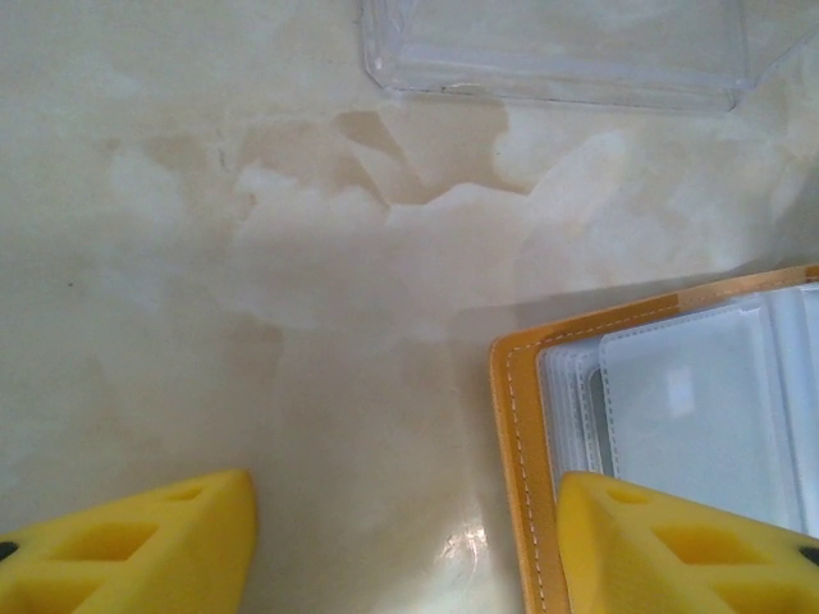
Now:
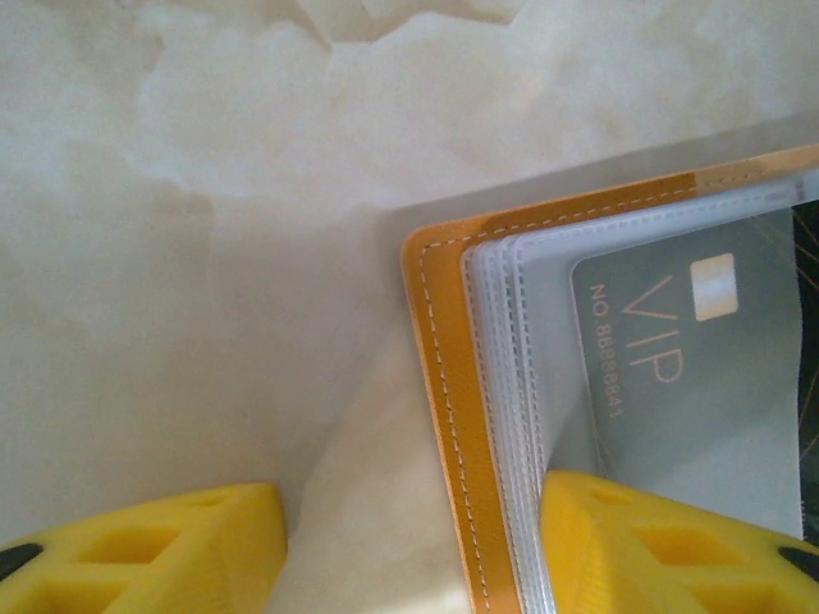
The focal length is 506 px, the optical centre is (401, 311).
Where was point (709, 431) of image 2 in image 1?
hidden
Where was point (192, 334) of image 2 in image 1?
[256, 448]
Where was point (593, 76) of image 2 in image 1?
[591, 235]
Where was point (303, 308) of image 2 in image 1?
[353, 426]
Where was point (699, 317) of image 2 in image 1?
moved
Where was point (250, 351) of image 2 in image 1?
[304, 463]
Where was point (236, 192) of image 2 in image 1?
[304, 324]
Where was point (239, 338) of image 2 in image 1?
[296, 452]
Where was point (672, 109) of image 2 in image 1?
[651, 263]
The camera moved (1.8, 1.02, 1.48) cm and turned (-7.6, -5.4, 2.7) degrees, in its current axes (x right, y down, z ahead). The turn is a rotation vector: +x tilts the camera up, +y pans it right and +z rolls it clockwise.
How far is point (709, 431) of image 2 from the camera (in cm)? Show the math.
In image 1: hidden, so can't triangulate
Estimated depth ≈ 9.5 cm
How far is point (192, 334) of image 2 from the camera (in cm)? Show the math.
In image 1: (256, 448)
Lens distortion: small
With the camera's turn undone = (256, 448) rotated by (7.6, 5.4, -2.7) degrees = (314, 381)
Parallax in x = 314 - 192 = 122 px
Pixels from centre = 314 - 401 = -87 px
Depth = (focal length × move right - pixels from centre × move ahead) / parallax = (506 × 1.8 - (-87) × 1.48) / 122 = (910.8 - (-128.76)) / 122 = 1039.56 / 122 = 8.5 cm
